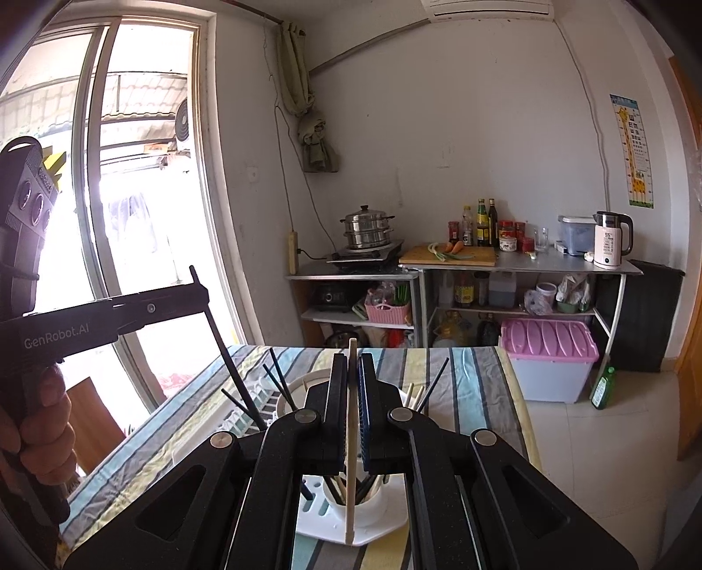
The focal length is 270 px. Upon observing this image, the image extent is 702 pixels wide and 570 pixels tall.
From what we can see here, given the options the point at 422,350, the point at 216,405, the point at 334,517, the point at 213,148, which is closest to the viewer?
the point at 334,517

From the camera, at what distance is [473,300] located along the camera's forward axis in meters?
1.424

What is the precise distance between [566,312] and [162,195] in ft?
11.772

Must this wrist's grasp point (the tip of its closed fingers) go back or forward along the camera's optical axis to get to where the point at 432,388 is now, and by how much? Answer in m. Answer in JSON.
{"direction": "forward", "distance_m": 0.334}

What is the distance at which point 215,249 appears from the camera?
4.022ft

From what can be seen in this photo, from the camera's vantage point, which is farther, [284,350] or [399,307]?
[399,307]

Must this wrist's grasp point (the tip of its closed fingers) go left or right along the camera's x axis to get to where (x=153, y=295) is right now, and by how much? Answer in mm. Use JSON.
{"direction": "left", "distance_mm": 102}

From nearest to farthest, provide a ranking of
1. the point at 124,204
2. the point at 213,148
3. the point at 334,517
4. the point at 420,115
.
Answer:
the point at 334,517 < the point at 213,148 < the point at 420,115 < the point at 124,204

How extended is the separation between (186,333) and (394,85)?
2980 mm

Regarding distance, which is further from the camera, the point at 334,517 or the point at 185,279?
the point at 185,279

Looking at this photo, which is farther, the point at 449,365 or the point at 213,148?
the point at 213,148

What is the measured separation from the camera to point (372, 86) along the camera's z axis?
52.00 inches

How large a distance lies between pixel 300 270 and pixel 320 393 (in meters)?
1.463

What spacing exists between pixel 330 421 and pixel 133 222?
2.906m

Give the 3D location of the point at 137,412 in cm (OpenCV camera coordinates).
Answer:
(-96.4, 54.0, 86.1)

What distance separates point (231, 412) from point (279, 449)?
0.493 metres

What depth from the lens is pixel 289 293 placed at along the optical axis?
1.523 m

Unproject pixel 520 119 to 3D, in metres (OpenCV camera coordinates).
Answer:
(0.943, -0.961, 1.024)

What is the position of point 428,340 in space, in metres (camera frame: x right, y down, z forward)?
(0.404, 0.233, 1.330)

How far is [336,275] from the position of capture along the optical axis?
1.333 metres

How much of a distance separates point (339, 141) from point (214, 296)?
4.070 feet

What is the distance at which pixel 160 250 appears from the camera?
7.493 ft

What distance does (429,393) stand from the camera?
1.482ft

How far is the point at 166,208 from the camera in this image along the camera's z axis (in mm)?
2341

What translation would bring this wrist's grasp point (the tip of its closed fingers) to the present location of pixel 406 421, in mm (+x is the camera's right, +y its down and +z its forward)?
(17, 3, -54)

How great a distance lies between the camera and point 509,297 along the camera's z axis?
127.9 centimetres

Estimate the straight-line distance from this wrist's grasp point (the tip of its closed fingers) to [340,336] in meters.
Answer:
1.561
